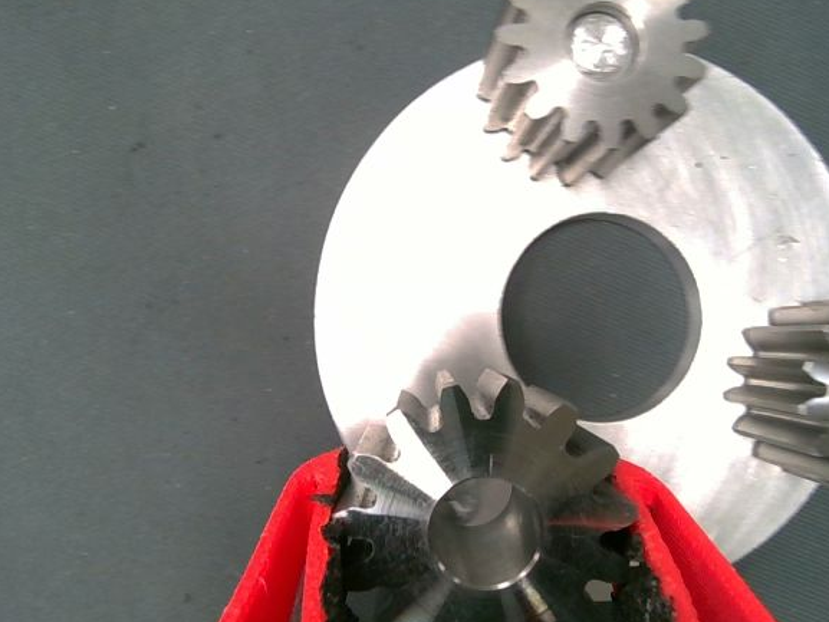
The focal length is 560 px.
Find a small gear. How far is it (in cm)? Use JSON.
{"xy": [589, 69], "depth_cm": 11.1}
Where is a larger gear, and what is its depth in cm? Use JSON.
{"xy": [477, 509], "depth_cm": 7.9}
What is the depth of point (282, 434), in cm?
13.8
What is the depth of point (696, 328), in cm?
14.1
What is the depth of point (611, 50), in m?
0.11
